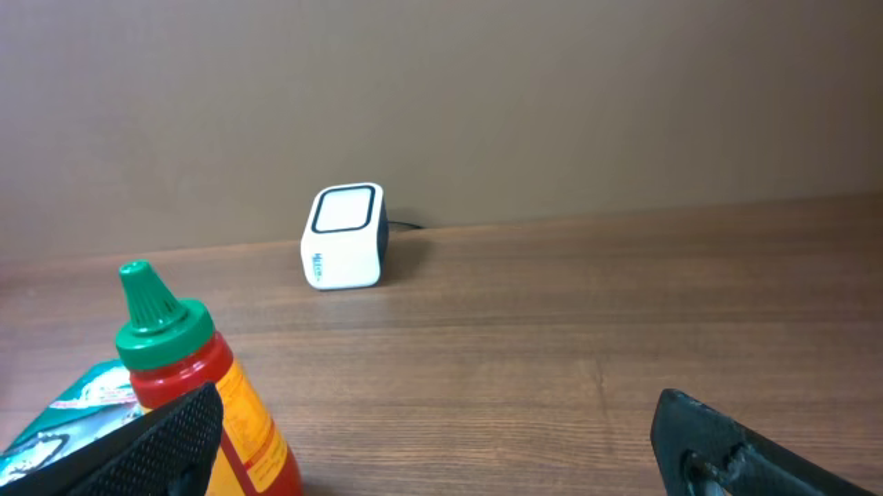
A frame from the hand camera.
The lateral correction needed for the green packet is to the left.
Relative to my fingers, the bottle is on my left.
